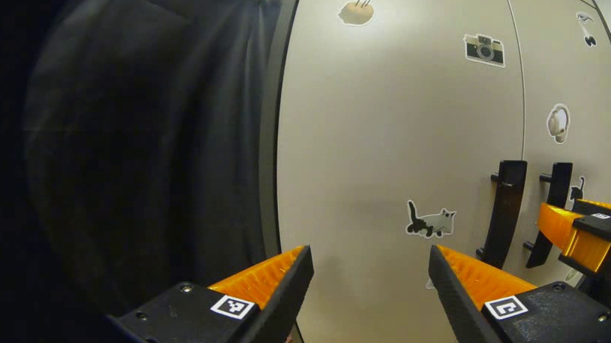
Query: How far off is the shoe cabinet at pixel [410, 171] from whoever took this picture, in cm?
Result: 19.5 centimeters.
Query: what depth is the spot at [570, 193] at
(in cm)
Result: 14.5 centimeters.
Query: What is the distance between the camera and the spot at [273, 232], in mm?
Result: 230 millimeters.
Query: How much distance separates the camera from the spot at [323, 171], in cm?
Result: 21.1 centimeters.
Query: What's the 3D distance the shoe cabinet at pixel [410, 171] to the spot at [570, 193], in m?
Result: 0.216 meters.
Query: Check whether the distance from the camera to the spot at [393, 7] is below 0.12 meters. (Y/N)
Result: N.
